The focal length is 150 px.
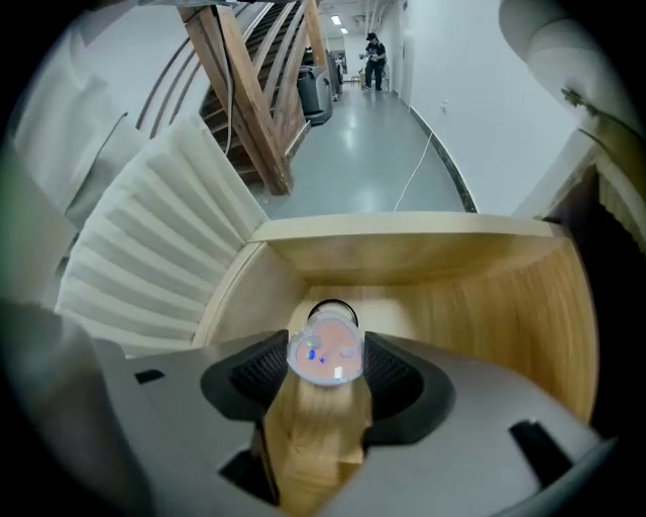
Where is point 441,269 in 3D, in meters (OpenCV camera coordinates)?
(0.095, 0.009, 0.110)

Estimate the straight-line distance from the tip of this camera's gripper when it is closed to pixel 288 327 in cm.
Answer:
6.3

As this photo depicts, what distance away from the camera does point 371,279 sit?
5.39 inches

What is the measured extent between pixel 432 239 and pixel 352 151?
1.41 m

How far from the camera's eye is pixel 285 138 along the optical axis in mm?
1052

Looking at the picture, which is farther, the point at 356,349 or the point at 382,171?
the point at 382,171

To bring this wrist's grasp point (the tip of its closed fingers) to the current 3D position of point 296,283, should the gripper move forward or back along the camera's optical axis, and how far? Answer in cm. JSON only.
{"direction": "forward", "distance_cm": 3.4}

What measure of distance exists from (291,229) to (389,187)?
41.50 inches

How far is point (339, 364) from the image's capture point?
3.45 inches

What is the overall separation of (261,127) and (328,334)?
3.050ft

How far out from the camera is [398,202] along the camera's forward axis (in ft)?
2.87

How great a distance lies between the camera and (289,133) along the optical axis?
1098 millimetres

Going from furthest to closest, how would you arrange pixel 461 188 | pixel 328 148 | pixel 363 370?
pixel 328 148, pixel 461 188, pixel 363 370

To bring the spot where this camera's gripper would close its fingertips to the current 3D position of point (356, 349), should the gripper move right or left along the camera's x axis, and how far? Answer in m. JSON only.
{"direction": "right", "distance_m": 0.026}

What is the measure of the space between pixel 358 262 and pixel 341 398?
13.4cm

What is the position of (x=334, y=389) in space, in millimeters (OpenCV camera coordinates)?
(7, 128, 122)

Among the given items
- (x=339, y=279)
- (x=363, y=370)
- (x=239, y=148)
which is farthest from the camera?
(x=239, y=148)

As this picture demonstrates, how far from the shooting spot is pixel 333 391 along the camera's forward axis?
0.12 meters

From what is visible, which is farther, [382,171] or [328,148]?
[328,148]

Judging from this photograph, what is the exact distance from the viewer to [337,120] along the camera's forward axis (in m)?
1.50

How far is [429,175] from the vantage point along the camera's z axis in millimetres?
938

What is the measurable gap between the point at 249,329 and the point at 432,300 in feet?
0.55

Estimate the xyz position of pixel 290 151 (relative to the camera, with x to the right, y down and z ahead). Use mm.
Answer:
(-329, -935, 1156)

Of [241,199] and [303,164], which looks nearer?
[241,199]

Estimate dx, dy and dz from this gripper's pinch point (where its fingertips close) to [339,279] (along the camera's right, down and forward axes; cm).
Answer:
(1.8, -3.4, 3.5)

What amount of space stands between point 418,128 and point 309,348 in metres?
2.19

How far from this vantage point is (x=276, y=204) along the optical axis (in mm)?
995
